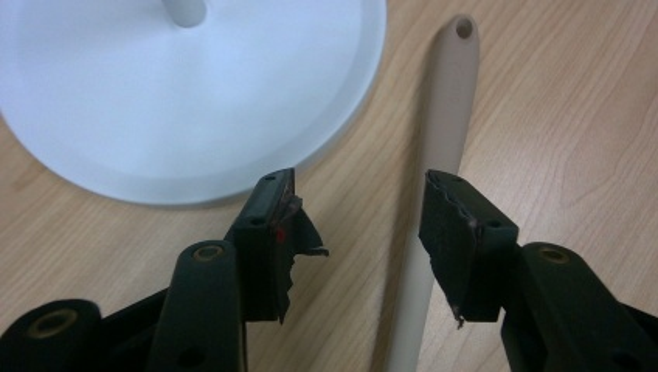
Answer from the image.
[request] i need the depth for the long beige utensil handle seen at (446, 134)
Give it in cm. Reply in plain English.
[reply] In camera coordinates, the long beige utensil handle seen at (446, 134) has a depth of 15.9 cm.
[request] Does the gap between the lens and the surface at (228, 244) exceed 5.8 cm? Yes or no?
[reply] yes
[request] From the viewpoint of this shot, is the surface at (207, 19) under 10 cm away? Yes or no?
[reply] no
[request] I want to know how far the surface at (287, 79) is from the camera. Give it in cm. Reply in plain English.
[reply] The camera sees the surface at (287, 79) at a depth of 17.2 cm.
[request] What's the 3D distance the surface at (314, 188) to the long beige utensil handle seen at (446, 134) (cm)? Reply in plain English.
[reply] The Euclidean distance from the surface at (314, 188) to the long beige utensil handle seen at (446, 134) measures 6.9 cm.
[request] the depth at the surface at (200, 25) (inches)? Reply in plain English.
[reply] Looking through the camera, the surface at (200, 25) is about 7.0 in away.
